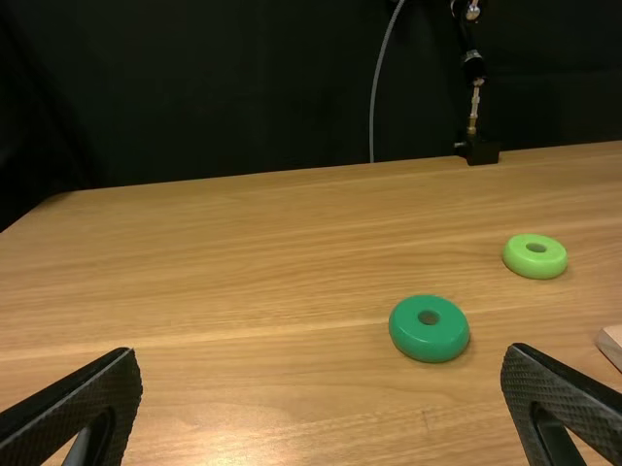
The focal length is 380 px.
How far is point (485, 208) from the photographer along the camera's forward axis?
45.7cm

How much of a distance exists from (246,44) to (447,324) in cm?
53.3

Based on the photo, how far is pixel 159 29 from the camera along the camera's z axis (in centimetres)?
58.2

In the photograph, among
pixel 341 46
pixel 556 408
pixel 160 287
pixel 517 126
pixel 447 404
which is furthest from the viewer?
pixel 517 126

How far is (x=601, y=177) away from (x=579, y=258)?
22.3 cm

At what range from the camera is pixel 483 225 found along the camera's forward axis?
0.422 meters

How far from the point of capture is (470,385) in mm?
251

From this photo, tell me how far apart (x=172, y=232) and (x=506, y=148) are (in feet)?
2.047

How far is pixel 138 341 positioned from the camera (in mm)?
311

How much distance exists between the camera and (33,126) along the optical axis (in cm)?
59.7

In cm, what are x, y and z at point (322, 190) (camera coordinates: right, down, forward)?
(1.1, -5.7, 53.8)

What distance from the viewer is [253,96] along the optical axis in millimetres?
642

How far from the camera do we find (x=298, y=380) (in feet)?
0.874

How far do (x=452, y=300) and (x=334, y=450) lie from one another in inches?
6.40

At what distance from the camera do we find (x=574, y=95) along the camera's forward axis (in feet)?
2.243

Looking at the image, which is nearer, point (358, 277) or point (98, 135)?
point (358, 277)

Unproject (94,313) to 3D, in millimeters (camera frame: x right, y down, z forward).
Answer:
(-202, 75, 346)

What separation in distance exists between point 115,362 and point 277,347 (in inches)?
9.05

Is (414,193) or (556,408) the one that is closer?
(556,408)

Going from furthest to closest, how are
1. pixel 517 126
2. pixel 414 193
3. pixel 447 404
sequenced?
pixel 517 126 → pixel 414 193 → pixel 447 404

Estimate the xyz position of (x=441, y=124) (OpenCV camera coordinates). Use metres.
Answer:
(0.229, -0.192, 0.681)

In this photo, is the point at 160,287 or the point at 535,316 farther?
the point at 160,287

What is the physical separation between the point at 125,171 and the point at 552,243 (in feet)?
2.198
